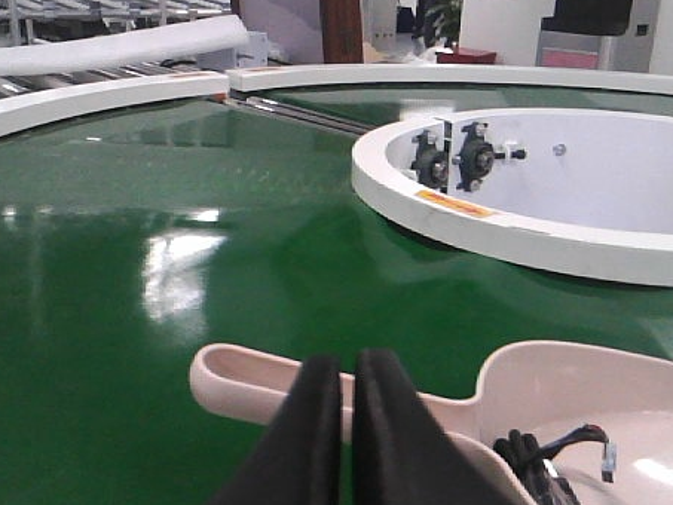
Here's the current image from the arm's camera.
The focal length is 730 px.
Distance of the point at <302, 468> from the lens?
I'd say 0.090 meters.
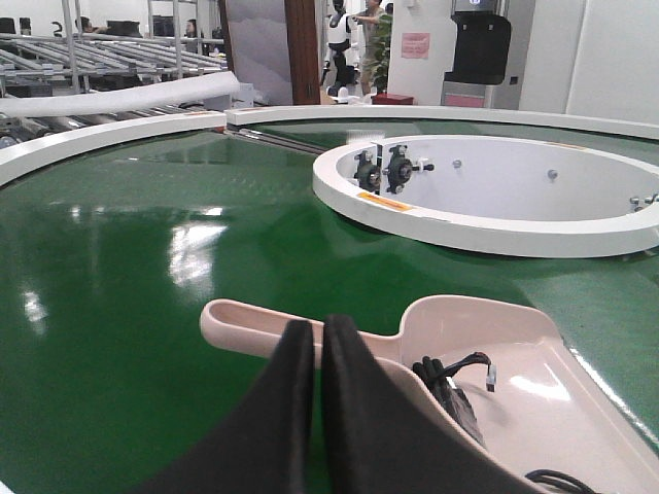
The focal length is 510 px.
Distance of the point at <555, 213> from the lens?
I'd say 1.078 meters.
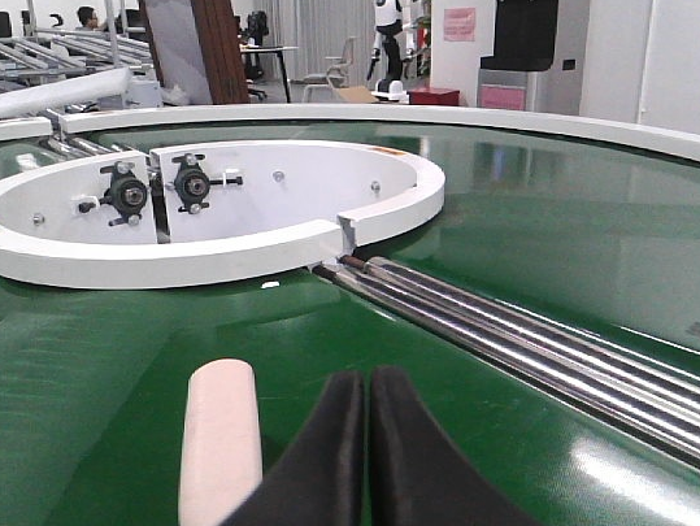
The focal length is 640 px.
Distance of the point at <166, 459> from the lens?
I'd say 0.398 meters.
